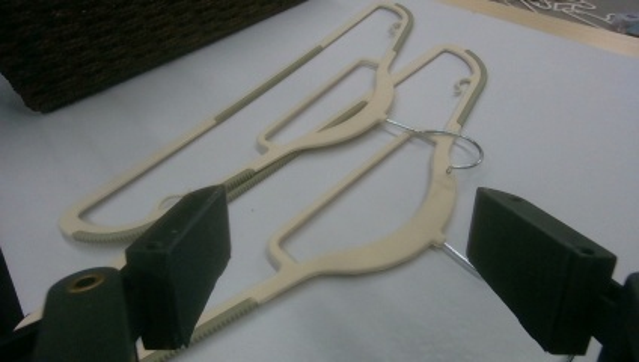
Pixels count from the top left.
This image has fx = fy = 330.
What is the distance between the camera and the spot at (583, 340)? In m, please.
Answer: 0.068 m.
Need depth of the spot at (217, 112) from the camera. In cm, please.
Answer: Depth: 29.3 cm.
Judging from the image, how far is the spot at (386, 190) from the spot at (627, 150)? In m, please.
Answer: Somewhere around 0.180 m.
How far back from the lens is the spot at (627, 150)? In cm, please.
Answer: Around 23.6 cm.
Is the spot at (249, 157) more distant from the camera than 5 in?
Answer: Yes
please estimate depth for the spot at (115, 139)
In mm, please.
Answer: 277 mm, roughly.
